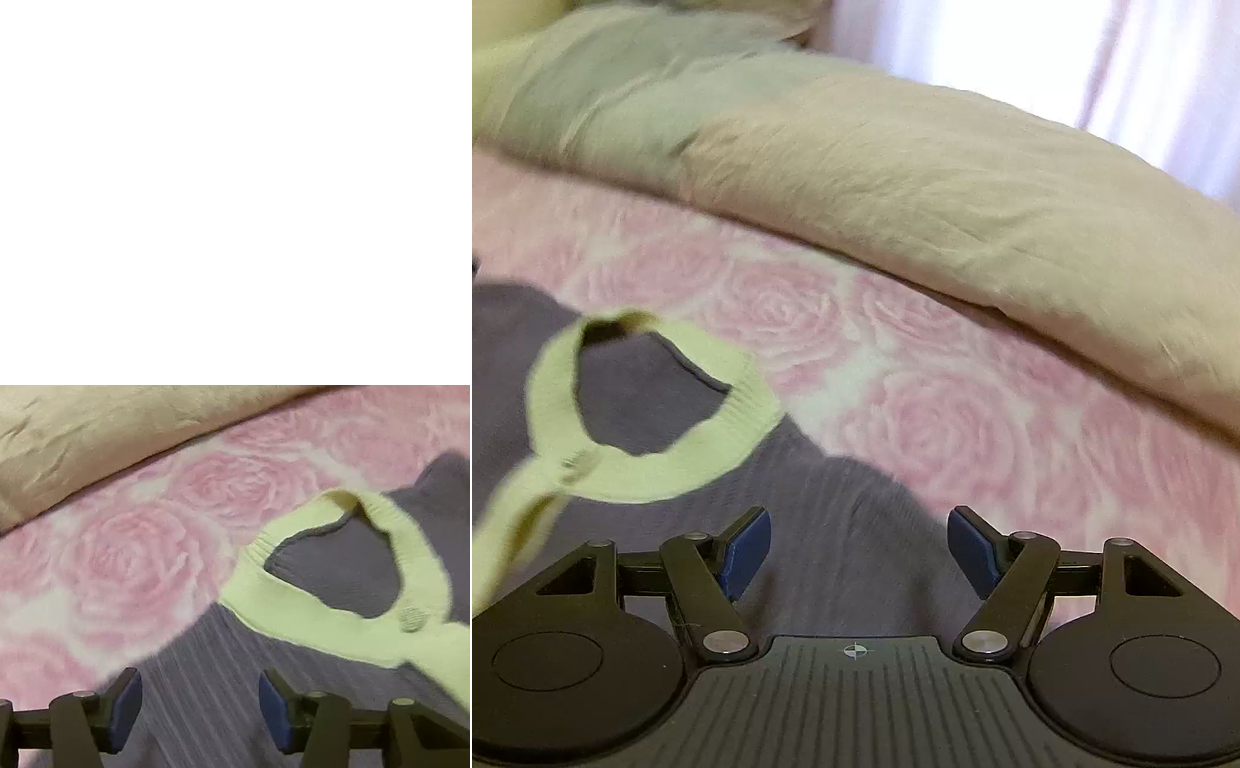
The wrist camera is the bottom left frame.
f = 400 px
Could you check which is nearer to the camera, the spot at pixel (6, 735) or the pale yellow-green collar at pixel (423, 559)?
The spot at pixel (6, 735).
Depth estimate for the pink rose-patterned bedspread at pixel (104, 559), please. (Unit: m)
0.292 metres.
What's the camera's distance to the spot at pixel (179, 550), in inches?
11.7 inches.
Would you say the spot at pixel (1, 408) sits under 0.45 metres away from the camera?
Yes.
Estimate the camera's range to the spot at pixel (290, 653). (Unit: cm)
22.3 centimetres.
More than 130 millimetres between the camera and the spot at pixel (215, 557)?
Yes.
